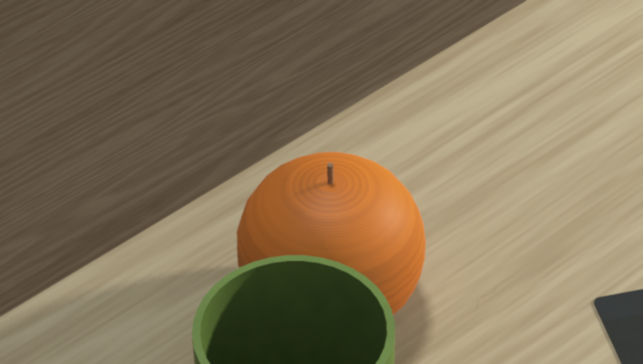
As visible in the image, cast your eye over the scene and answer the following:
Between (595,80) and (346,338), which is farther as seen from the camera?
(595,80)

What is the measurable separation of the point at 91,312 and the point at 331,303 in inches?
5.79

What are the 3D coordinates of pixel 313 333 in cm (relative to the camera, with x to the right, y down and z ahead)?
(-0.3, 6.0, 73.5)

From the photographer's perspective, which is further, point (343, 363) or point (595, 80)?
point (595, 80)

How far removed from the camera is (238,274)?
2.302 feet

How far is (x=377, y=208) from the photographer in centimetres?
76.6

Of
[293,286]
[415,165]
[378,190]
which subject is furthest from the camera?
[415,165]

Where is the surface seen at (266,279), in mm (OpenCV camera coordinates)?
(-21, 38, 711)

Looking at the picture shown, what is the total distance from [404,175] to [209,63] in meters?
1.267

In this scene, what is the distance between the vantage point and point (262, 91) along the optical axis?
82.42 inches

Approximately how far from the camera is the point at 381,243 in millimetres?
762

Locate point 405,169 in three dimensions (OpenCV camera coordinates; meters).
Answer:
(0.040, -0.006, 0.884)

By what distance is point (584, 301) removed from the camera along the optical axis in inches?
32.37

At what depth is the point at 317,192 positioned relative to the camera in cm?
76.7

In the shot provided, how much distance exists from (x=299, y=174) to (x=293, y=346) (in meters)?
0.078

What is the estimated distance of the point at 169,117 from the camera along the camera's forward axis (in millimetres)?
2064

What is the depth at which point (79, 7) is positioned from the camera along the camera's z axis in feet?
7.237

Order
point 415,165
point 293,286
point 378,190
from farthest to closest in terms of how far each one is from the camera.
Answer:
point 415,165, point 378,190, point 293,286

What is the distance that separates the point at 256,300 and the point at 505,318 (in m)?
0.145

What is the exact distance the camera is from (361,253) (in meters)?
0.758

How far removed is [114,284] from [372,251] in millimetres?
136

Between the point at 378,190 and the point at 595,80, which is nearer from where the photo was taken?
the point at 378,190

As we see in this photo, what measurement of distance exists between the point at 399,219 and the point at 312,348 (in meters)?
0.069
